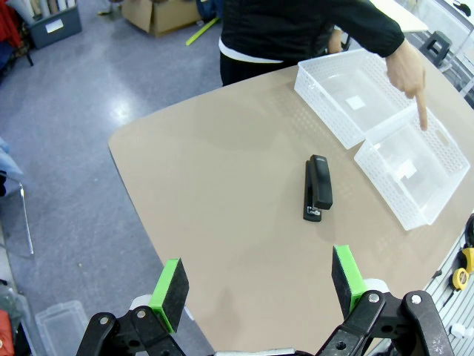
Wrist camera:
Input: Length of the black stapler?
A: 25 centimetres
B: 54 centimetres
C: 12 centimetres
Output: C
